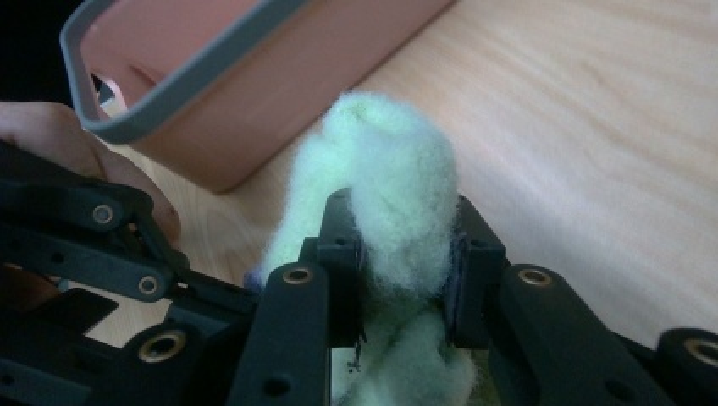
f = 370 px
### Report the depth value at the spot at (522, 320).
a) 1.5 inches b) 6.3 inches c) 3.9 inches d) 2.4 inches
d

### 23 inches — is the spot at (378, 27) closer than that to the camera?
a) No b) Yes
b

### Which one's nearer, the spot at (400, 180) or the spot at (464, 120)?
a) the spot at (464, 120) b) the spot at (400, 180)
b

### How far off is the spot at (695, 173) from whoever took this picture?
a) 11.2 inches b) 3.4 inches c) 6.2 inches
c

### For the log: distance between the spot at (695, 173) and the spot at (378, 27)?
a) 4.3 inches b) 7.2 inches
b

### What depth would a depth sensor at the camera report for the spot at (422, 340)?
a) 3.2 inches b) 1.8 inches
a

